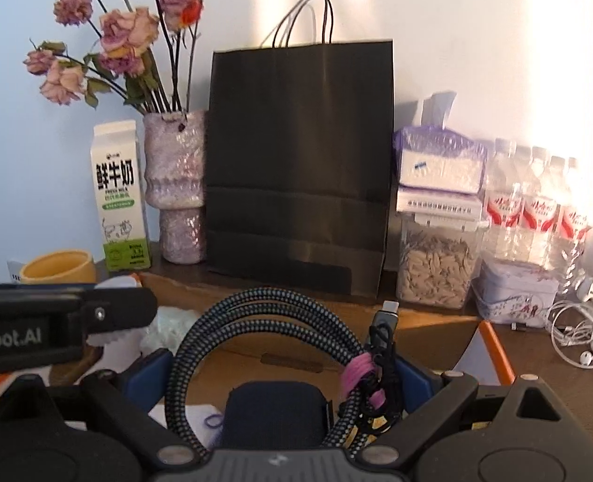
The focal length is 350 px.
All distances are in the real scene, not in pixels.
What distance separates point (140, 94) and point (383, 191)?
1.264 feet

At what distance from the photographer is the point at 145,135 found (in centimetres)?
47.8

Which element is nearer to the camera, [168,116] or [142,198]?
[168,116]

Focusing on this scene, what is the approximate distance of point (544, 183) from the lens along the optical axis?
41.4 centimetres

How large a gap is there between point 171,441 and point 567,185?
0.567m

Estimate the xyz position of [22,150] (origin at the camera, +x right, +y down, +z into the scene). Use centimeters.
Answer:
(-78.5, -28.6, 75.6)

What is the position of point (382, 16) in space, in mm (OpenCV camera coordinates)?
(133, -345, 440)

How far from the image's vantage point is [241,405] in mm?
211

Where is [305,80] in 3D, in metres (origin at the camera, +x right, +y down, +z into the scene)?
(0.013, -0.204, 0.411)

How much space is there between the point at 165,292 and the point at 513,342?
0.388m

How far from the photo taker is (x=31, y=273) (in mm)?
325

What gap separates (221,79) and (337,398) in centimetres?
41.7

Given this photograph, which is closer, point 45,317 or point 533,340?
point 45,317

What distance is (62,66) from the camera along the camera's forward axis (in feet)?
1.244

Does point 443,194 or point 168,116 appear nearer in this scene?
point 443,194

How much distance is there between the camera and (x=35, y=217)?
81.2 cm

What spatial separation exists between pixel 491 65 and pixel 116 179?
0.585m

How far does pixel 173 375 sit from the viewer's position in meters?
0.115

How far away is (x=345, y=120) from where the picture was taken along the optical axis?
40.4 cm

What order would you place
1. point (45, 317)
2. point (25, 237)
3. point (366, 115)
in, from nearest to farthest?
point (45, 317) → point (366, 115) → point (25, 237)

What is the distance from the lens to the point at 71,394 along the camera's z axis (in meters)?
0.072

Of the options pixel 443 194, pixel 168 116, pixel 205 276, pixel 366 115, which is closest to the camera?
pixel 443 194

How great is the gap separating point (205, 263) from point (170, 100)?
0.885ft
